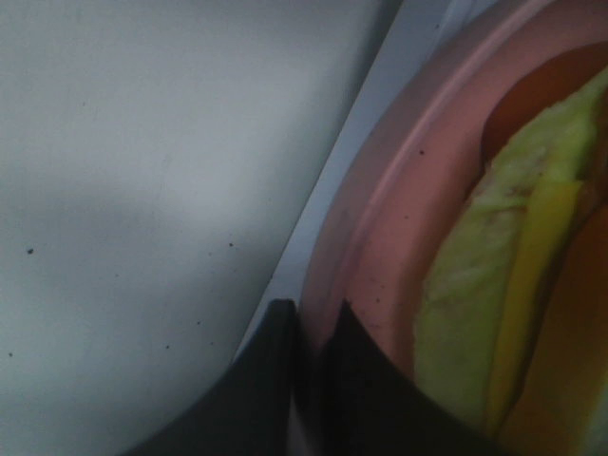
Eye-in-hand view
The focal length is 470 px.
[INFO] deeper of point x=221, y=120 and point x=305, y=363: point x=221, y=120
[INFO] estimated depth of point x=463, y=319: 4.8 inches
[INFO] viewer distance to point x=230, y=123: 7.0 inches
